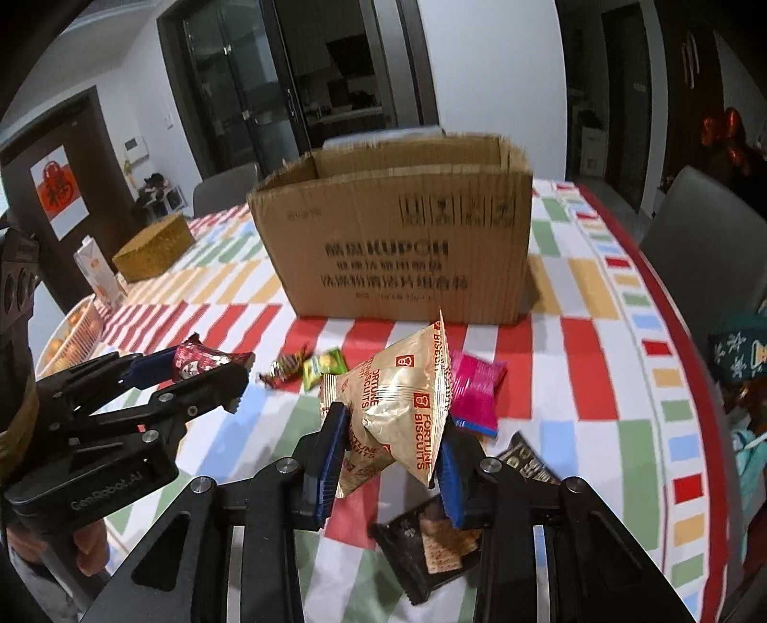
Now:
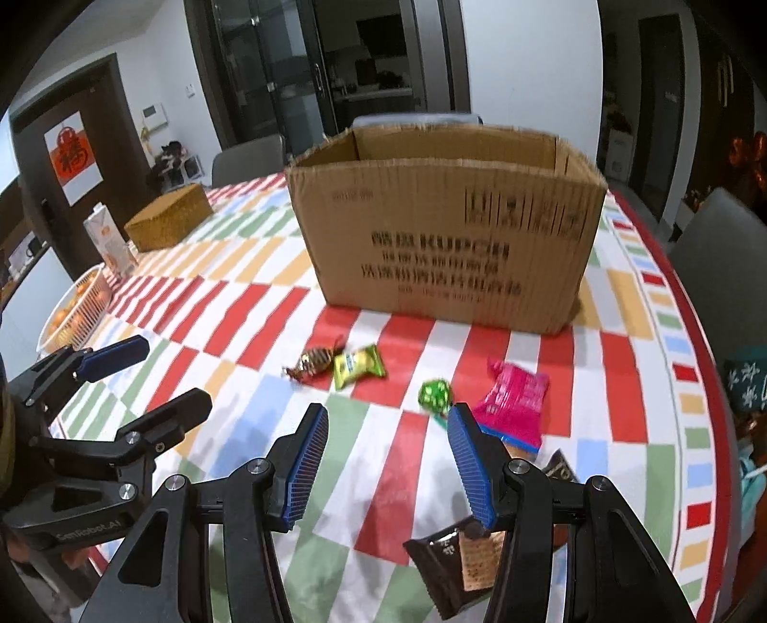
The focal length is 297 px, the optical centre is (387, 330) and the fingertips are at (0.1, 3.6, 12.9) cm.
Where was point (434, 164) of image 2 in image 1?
[368, 177]
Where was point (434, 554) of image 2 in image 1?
[396, 537]
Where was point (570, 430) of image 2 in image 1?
[531, 412]
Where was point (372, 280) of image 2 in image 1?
[332, 289]
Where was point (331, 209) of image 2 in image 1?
[288, 228]
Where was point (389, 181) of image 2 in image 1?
[332, 197]
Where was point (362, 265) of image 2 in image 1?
[321, 276]
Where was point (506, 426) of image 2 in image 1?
[460, 411]
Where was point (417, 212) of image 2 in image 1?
[360, 221]
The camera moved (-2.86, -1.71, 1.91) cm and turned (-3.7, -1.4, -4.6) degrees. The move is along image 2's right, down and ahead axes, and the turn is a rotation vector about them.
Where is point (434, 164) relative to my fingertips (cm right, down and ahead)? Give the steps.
Match in image 1: (368, 177)
Lens distortion: too large to triangulate
Depth: about 16.0 cm
Right of the camera: about 2.9 cm
Down from the camera: about -10.2 cm
From the fingertips = (right, down, depth) - fingertips = (2.9, -10.2, 16.0) - (0.1, 3.6, 12.9) = (2.8, -13.8, 3.1) cm
Between the fingers? no
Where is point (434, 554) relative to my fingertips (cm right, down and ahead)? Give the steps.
Match in image 1: (396, 537)
Lens distortion: too large to triangulate
Depth: about 13.7 cm
Right of the camera: about 2.8 cm
Down from the camera: about 13.3 cm
From the fingertips = (right, down, depth) - fingertips = (2.8, 13.3, 13.7) - (0.1, 3.6, 12.9) = (2.7, 9.7, 0.8) cm
Between the fingers? no
